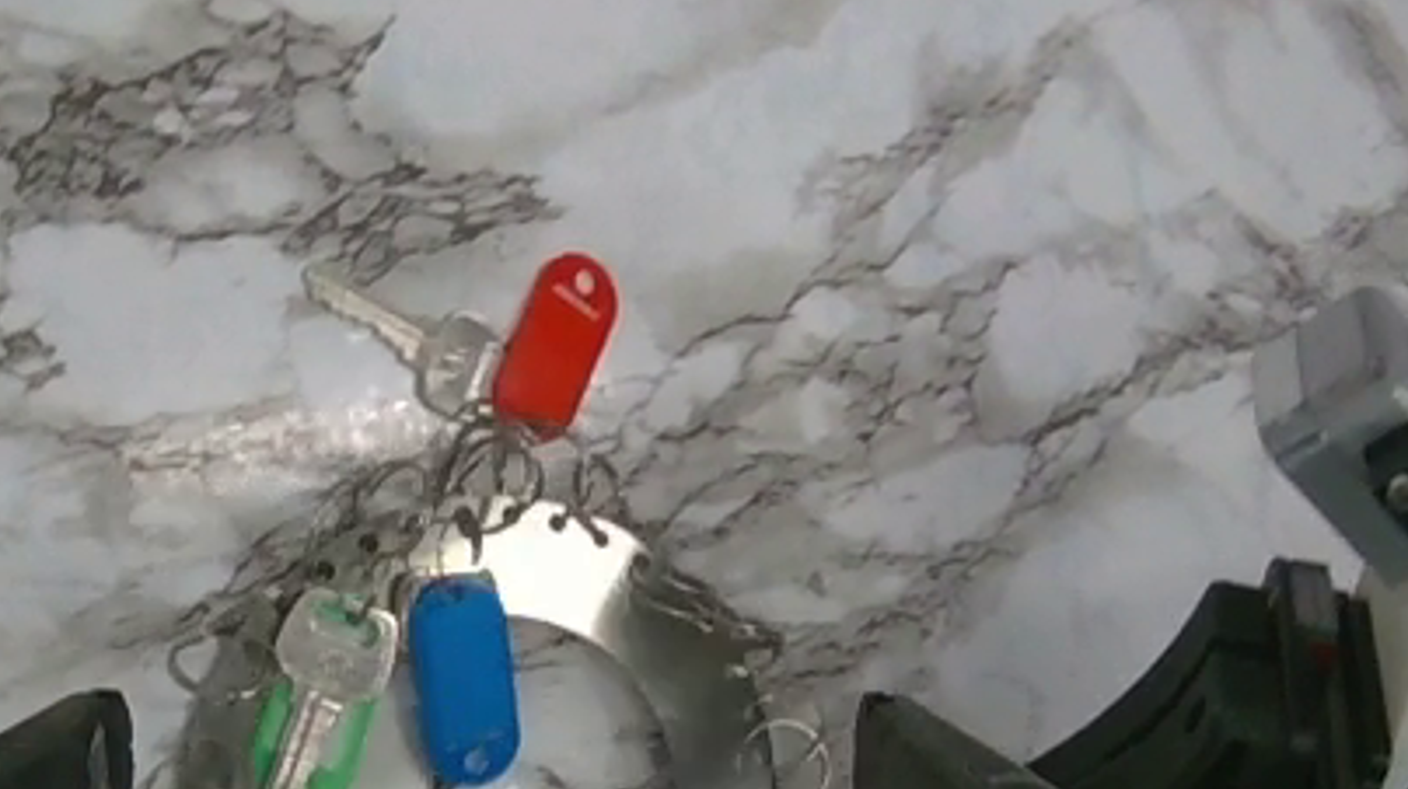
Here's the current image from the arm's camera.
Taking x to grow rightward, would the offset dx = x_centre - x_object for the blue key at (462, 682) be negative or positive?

positive

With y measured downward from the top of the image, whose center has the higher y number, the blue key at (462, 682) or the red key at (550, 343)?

the blue key

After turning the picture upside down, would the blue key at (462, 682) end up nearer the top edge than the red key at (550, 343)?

yes

